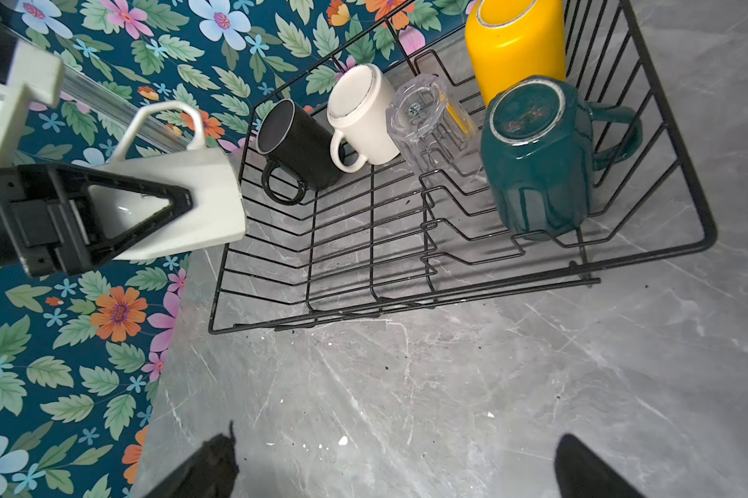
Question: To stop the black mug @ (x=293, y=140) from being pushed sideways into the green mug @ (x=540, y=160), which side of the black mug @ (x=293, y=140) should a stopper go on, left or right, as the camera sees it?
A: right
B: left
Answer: A

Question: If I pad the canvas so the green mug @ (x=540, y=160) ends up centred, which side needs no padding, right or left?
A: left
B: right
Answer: A

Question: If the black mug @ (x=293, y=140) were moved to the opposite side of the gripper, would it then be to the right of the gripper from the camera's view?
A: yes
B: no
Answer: A

